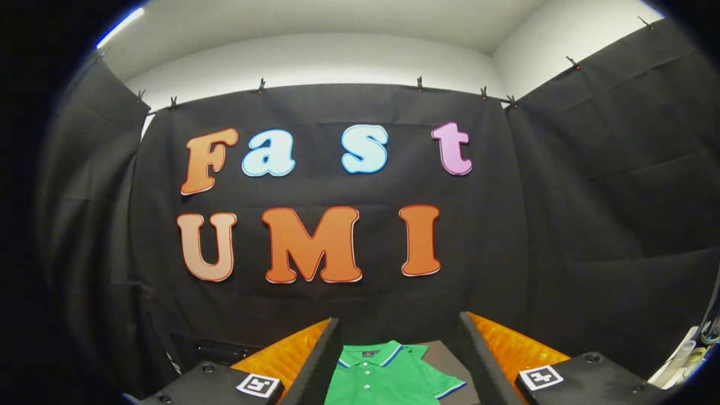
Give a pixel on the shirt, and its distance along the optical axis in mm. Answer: (384, 385), 356 millimeters
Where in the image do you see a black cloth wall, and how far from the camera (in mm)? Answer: (590, 201), 714 millimeters
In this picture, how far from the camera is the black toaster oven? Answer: No black toaster oven visible.
